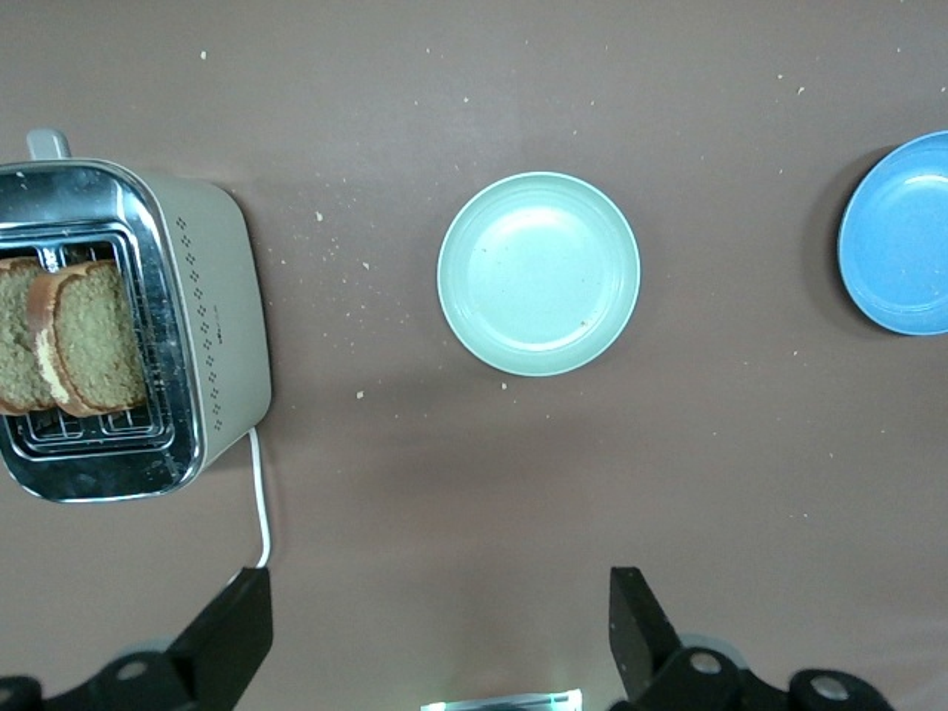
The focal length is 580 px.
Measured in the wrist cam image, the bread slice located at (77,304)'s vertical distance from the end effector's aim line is 8.1 cm up.
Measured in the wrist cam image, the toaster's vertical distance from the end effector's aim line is 13.3 cm up.
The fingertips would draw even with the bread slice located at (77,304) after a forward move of 22.3 cm.
